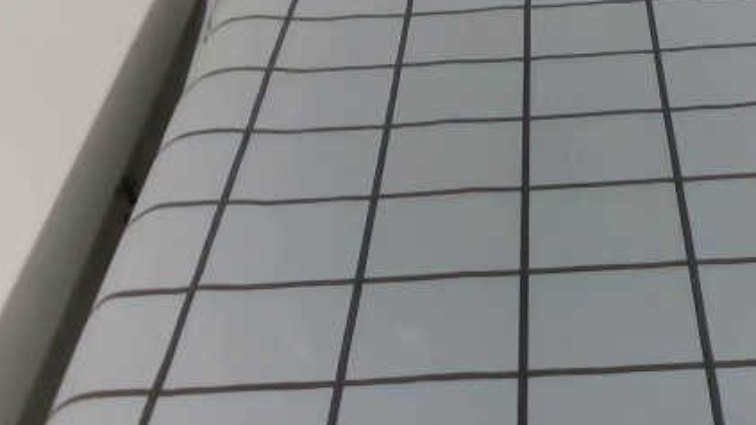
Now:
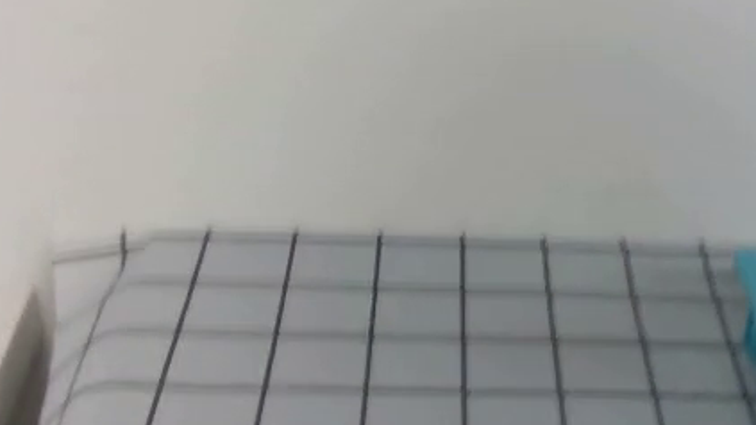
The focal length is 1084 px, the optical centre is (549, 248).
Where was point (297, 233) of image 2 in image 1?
out of view
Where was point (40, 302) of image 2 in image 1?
out of view
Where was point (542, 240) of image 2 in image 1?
out of view
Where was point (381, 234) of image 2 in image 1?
out of view
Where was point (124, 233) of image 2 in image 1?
out of view
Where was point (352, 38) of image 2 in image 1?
out of view
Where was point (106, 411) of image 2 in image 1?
out of view
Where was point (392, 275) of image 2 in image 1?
out of view
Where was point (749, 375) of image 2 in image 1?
out of view
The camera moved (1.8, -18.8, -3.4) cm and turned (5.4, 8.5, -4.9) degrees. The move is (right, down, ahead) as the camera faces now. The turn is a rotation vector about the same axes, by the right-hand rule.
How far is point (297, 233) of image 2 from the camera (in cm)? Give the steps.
Same point in image 1: out of view, so can't triangulate
Depth ≈ 68.3 cm
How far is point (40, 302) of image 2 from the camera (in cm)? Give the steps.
Same point in image 1: out of view, so can't triangulate
Depth ≈ 69.3 cm
